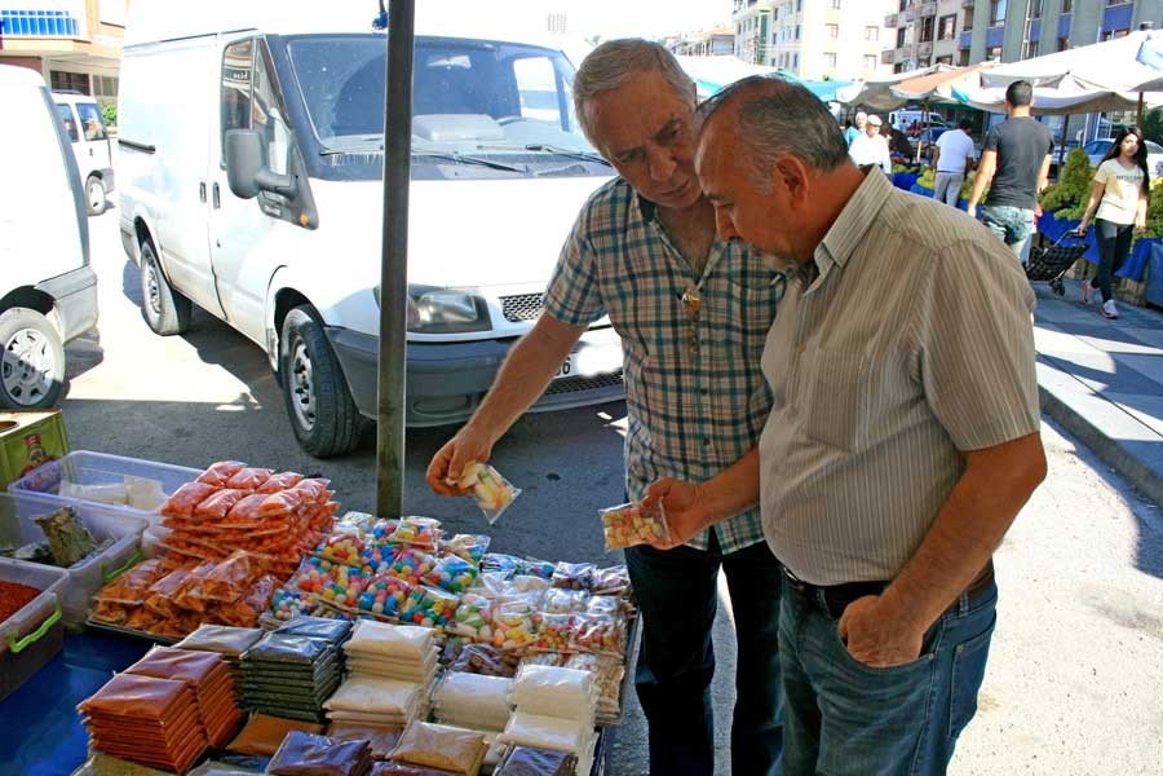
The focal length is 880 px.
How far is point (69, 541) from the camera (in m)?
2.74
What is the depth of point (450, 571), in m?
2.81
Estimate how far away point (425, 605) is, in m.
2.62
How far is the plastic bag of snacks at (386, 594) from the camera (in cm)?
264.3
